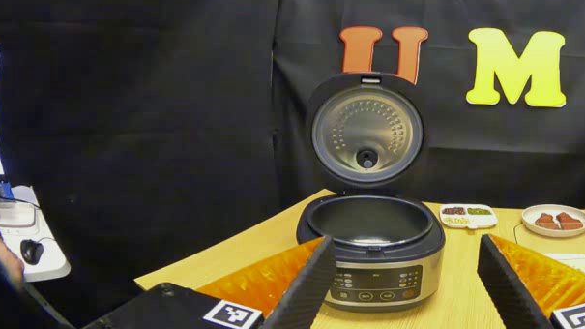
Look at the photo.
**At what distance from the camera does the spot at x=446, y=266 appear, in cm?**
I'd estimate 53.7 cm.

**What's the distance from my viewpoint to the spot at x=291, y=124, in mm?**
Roughly 1207 mm.

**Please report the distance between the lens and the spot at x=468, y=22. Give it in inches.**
Estimated at 32.0 in.

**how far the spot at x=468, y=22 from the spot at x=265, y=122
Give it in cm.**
I'd say 86.4 cm.

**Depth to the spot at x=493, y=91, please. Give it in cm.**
Roughly 82.3 cm from the viewpoint.

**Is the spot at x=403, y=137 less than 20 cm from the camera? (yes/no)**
no

